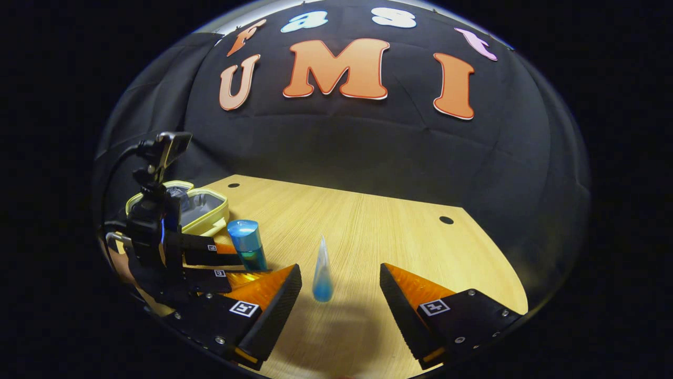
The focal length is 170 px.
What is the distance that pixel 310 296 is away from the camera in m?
0.221

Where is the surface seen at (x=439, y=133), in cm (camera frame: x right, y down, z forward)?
(32.5, -22.4, 44.3)

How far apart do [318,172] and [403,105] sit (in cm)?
40.4

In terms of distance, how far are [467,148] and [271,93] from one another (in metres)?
0.731

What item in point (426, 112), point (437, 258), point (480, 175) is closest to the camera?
point (437, 258)

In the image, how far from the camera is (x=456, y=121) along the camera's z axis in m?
0.400

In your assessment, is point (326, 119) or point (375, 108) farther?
point (326, 119)

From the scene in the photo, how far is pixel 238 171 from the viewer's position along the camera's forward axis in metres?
0.701

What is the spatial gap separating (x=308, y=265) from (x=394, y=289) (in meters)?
0.220

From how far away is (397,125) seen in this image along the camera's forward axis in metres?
0.466

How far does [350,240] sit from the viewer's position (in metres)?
0.372

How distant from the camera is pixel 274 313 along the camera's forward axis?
0.071m

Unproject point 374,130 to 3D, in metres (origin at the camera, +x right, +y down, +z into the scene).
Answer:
(0.113, -0.233, 0.492)

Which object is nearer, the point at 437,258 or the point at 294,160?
the point at 437,258

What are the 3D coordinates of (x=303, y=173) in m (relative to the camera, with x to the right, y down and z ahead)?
(-0.137, -0.092, 0.637)

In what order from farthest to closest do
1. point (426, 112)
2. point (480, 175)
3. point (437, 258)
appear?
point (480, 175)
point (426, 112)
point (437, 258)

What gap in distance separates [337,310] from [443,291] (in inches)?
7.19

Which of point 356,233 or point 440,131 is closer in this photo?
point 356,233

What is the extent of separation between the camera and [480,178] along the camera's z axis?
466mm

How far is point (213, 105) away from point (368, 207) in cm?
90.0

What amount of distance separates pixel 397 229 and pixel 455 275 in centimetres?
20.8

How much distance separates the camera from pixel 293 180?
0.665 meters

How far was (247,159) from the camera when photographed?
0.656 metres
